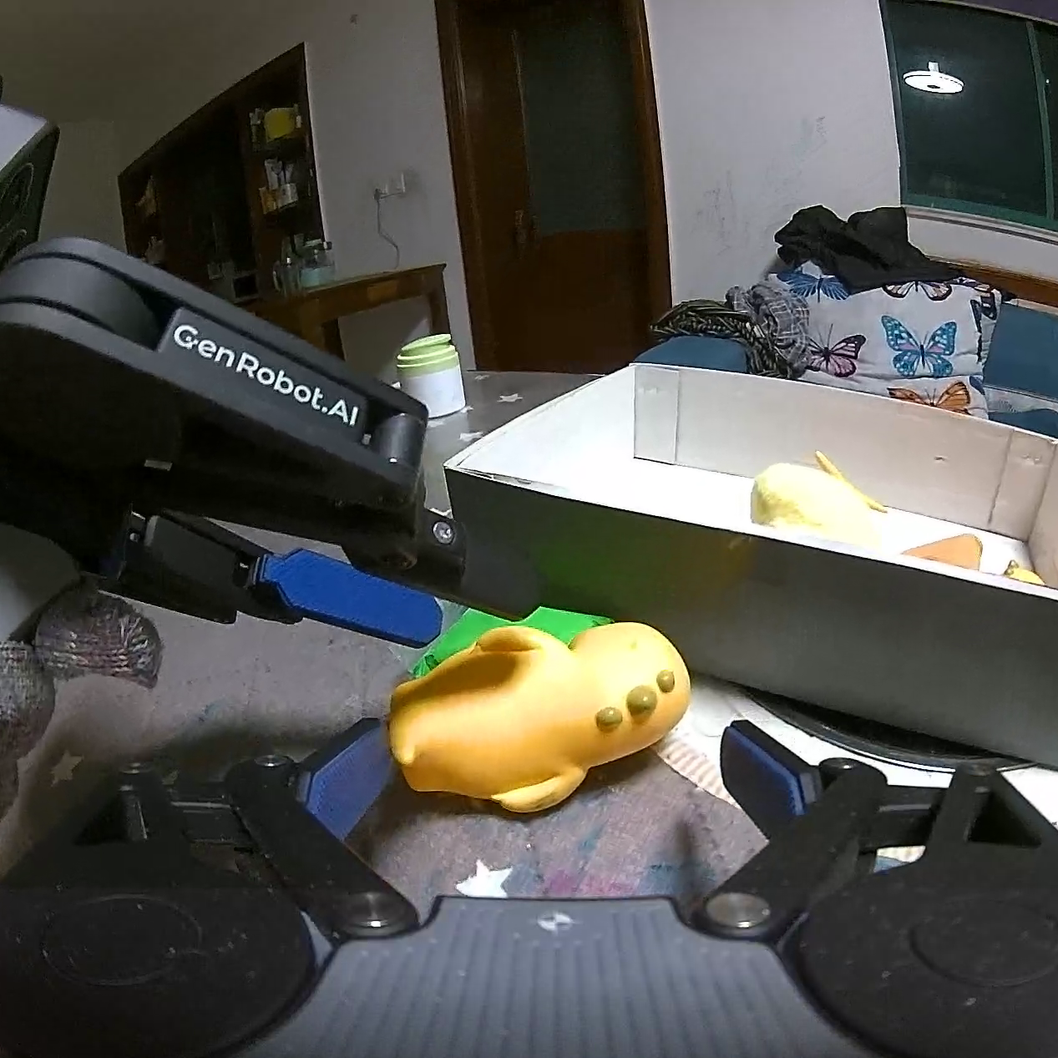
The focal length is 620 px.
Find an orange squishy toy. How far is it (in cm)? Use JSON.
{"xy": [547, 711], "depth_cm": 17.4}
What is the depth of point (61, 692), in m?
0.254
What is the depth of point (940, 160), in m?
1.665
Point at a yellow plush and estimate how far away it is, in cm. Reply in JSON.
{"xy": [806, 502], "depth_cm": 23.2}
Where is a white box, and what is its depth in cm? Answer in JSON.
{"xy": [806, 585], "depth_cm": 19.1}
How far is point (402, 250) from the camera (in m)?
2.364
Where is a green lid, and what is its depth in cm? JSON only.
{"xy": [427, 346], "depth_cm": 56.6}
